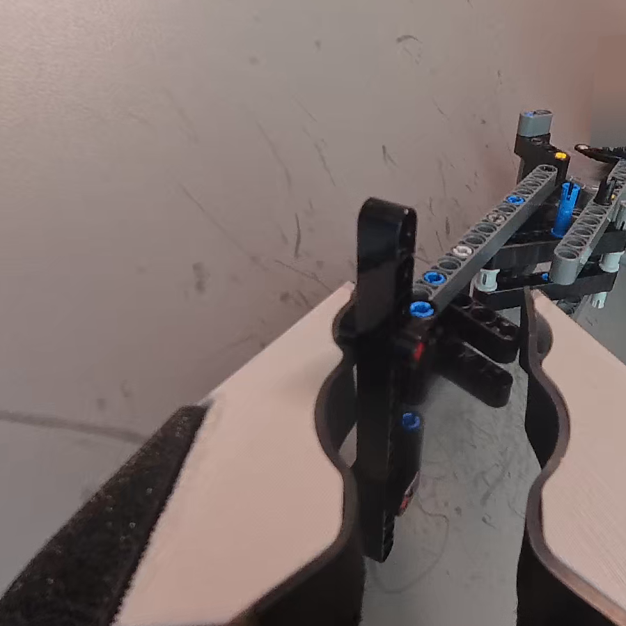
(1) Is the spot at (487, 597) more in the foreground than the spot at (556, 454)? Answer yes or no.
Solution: no
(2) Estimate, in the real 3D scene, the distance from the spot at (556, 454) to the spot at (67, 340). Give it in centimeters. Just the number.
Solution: 10.0
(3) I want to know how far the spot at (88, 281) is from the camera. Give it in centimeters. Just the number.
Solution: 13.7
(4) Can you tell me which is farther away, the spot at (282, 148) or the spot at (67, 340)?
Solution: spot at (282, 148)
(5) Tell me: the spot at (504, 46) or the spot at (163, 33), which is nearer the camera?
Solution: spot at (163, 33)
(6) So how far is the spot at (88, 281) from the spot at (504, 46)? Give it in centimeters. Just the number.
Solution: 27.0
